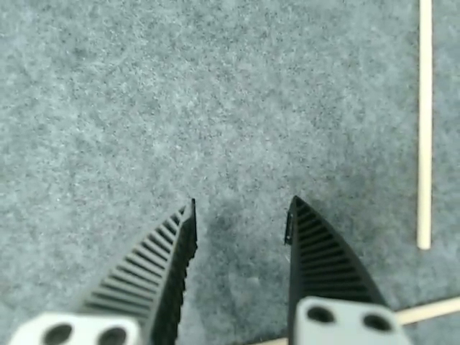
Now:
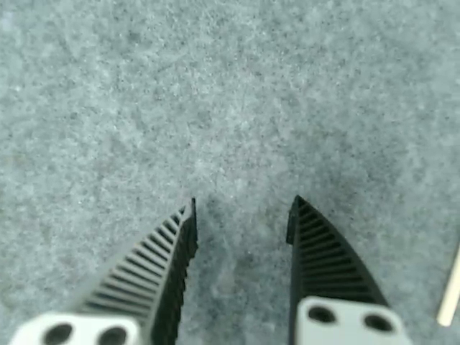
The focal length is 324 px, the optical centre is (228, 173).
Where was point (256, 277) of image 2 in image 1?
[232, 237]
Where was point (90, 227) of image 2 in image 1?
[71, 220]
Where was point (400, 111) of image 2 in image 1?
[327, 64]
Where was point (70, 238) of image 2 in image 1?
[55, 233]
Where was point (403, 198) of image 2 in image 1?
[351, 139]
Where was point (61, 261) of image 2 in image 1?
[50, 255]
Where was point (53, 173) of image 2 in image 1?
[31, 179]
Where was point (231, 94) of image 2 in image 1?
[173, 81]
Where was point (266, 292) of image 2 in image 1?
[244, 250]
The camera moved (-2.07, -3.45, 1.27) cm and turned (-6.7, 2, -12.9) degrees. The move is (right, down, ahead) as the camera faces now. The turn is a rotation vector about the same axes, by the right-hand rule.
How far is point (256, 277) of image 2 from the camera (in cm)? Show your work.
Same point in image 1: (232, 237)
Lens distortion: small
Corrected for the turn = (232, 237) rotated by (6.7, -2, 12.9) degrees = (211, 197)
Shift in y = 197 - 277 = -80 px
Pixels from centre = 197 - 173 = 24 px
Depth = (focal length * move down - pixels from centre * move ahead) / shift = (324 * (-3.45) - 24 * 1.27) / (-80) = (-1117.8 - 30.48) / (-80) = -1148.28 / (-80) = 14.4 cm
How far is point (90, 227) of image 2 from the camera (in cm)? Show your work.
Same point in image 1: (71, 220)
Lens distortion: small
Corrected for the turn = (71, 220) rotated by (6.7, -2, 12.9) degrees = (55, 145)
Shift in y = 145 - 227 = -82 px
Pixels from centre = 145 - 173 = -28 px
Depth = (focal length * move down - pixels from centre * move ahead) / shift = (324 * (-3.45) - (-28) * 1.27) / (-82) = (-1117.8 - (-35.56)) / (-82) = -1082.24 / (-82) = 13.2 cm
